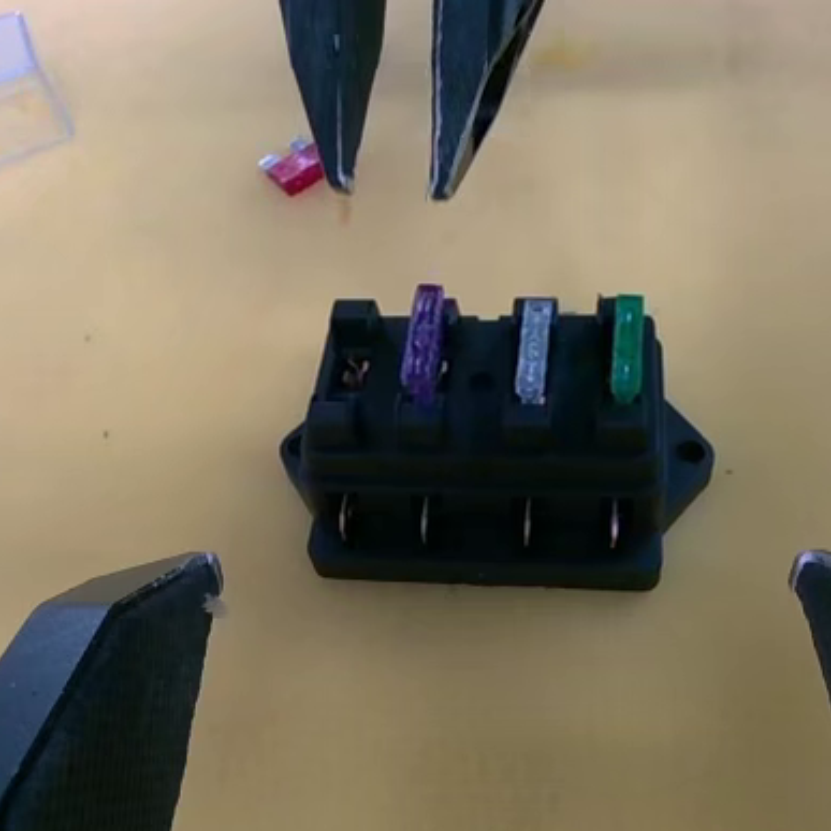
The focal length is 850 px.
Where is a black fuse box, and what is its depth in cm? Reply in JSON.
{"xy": [494, 452], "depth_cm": 13.6}
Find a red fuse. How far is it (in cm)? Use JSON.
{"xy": [293, 168], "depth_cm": 21.2}
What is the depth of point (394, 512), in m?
0.153
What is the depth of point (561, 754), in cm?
13.6
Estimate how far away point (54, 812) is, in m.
0.063
